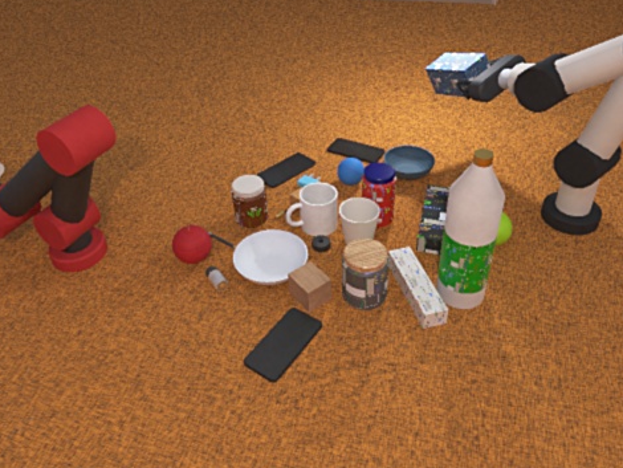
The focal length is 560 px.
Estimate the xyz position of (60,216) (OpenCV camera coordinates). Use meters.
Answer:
(-0.489, -0.034, 1.071)

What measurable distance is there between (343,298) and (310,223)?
201 mm

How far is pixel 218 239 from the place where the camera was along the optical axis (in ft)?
3.977

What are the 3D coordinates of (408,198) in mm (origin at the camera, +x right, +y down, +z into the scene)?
(226, -85, 1309)

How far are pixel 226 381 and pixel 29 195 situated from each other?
1.653 feet

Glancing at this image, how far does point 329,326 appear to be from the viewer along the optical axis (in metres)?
1.035

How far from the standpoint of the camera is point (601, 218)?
1189 mm

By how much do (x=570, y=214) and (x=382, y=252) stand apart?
455mm

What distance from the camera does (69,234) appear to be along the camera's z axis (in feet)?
3.584

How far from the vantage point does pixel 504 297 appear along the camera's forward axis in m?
1.075

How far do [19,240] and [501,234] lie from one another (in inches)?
40.92

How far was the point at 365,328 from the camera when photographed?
3.380ft

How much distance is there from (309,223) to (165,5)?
1719mm

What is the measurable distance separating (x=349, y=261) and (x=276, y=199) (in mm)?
377

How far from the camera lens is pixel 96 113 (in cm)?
93.5

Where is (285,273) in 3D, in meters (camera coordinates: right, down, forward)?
(-0.052, 0.078, 1.131)

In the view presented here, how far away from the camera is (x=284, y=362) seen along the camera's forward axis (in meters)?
0.970

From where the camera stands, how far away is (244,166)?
1.430m
